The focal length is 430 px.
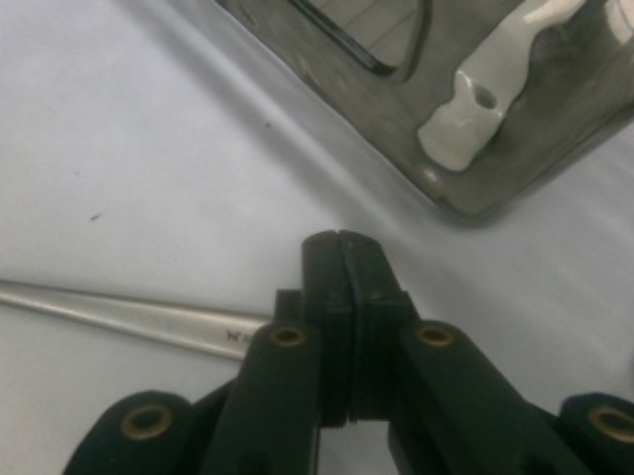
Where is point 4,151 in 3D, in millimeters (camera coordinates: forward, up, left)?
(122, 25, 92)

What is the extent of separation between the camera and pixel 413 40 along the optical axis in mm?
76

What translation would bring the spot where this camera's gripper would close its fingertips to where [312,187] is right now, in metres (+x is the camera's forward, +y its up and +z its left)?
(0.006, 0.021, 0.005)

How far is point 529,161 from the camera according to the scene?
79mm

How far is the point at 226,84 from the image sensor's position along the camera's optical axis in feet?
0.42

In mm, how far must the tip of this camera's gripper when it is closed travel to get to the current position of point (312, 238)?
8

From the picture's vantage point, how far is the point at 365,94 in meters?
0.10

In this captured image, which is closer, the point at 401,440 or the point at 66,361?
the point at 401,440

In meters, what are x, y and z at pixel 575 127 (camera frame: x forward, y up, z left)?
(0.066, 0.017, -0.039)

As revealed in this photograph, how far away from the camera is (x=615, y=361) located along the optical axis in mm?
107

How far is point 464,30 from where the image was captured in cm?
6.5

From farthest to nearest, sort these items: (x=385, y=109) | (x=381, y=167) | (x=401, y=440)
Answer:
(x=381, y=167)
(x=385, y=109)
(x=401, y=440)

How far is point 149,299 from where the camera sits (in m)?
0.11

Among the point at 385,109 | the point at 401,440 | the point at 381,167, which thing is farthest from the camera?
the point at 381,167

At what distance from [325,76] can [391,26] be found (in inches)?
1.34

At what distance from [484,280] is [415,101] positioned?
0.05 metres

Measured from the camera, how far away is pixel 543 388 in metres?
0.10

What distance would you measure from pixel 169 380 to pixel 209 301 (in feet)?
0.07

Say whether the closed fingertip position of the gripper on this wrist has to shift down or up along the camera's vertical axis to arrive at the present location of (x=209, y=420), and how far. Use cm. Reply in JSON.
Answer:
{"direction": "down", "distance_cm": 1.9}

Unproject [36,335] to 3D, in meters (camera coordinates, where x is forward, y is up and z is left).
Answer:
(0.108, -0.025, 0.073)

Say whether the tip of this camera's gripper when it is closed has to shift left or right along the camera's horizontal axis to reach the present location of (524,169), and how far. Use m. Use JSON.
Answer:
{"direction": "right", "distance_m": 0.035}

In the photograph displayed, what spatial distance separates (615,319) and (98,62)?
0.530 feet

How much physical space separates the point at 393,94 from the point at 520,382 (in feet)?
0.24

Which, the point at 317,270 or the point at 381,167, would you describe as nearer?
the point at 317,270

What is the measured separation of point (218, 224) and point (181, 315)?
0.03 meters

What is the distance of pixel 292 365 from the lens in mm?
62
